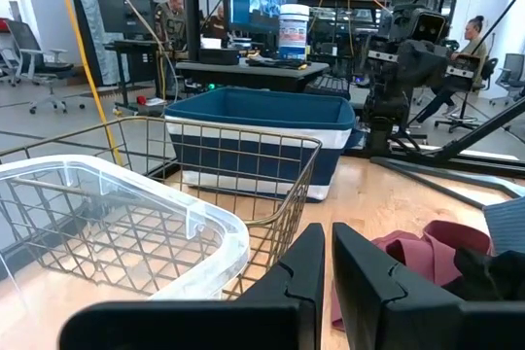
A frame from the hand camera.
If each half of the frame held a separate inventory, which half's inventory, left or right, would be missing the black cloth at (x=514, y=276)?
left
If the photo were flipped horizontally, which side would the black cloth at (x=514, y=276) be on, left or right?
left
